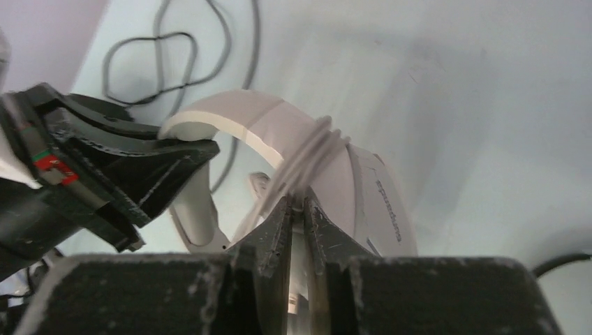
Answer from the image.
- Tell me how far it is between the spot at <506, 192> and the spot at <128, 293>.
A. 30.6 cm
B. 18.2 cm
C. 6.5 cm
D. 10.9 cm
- A.
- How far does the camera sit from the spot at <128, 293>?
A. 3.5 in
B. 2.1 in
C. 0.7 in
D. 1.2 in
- D.
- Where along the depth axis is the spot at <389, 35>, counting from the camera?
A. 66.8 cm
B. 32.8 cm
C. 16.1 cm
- B.
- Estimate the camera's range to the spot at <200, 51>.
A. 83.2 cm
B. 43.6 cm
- B.
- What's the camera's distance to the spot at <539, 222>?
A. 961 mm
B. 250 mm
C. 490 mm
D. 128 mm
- B.
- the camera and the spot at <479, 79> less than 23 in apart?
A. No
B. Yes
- B.
